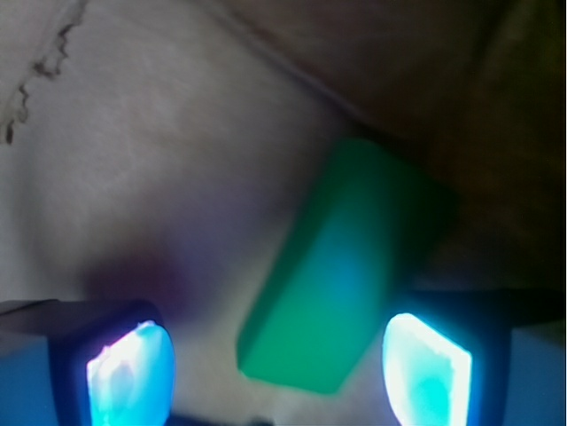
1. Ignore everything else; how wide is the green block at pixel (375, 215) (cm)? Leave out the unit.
2.9
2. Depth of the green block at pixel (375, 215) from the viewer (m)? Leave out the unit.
0.064
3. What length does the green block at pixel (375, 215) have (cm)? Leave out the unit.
6.0
